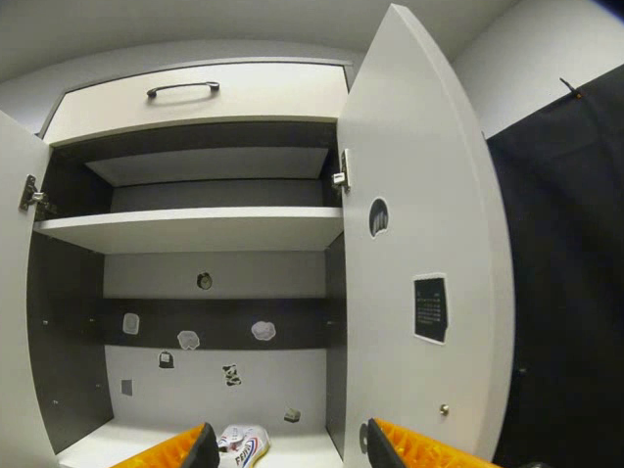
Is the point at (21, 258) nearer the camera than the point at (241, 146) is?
Yes

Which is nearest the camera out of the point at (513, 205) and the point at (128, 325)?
The point at (128, 325)

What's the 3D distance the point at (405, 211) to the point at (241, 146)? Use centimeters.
38.0 cm

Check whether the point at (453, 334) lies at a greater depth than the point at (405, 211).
No

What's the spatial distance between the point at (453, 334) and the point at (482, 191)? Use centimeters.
8.6 cm

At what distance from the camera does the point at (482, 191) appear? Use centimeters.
13.8 cm

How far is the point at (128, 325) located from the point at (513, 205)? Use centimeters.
116.2 cm

